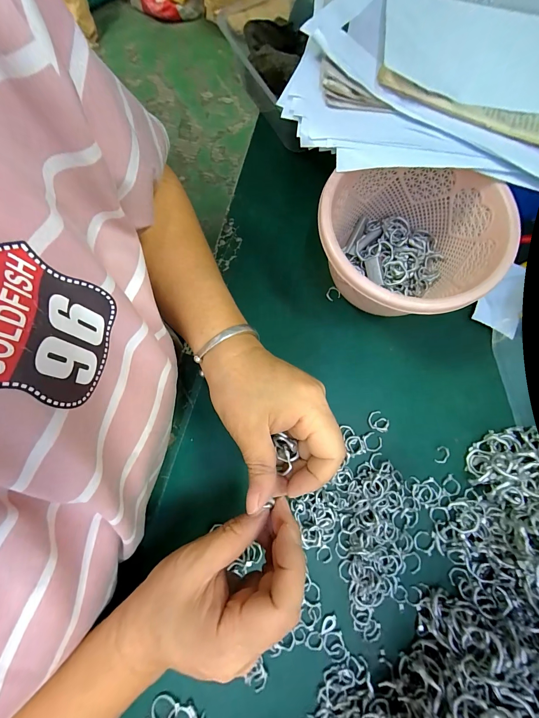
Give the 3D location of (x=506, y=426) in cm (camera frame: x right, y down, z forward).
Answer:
(22.3, 6.3, 28.4)

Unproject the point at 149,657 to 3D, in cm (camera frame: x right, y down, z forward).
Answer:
(-6.7, 16.7, 16.9)

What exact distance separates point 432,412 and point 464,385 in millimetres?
45

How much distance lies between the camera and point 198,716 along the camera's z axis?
237 millimetres

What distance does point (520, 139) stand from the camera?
0.229m

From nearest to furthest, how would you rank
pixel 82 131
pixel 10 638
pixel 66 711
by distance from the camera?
pixel 82 131
pixel 10 638
pixel 66 711

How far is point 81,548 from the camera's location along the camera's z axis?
17.8 cm

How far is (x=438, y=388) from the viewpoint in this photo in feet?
0.980

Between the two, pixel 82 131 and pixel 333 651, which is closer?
pixel 82 131

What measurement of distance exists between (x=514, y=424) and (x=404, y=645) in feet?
0.703

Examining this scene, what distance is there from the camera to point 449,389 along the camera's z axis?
299 mm

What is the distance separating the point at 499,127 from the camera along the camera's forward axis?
230 mm

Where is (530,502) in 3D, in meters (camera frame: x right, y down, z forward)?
(0.210, 0.115, 0.243)

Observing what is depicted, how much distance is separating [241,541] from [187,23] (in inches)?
87.97

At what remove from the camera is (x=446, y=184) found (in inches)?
10.53

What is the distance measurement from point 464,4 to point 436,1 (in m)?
0.024

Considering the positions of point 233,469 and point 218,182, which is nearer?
point 233,469

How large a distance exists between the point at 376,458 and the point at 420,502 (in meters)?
0.053

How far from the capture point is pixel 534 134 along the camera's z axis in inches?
8.92

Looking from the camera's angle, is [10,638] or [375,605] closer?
[10,638]

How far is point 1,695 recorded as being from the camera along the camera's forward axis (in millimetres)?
144

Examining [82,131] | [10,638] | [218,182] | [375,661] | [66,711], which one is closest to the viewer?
[82,131]

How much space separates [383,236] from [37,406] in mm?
315
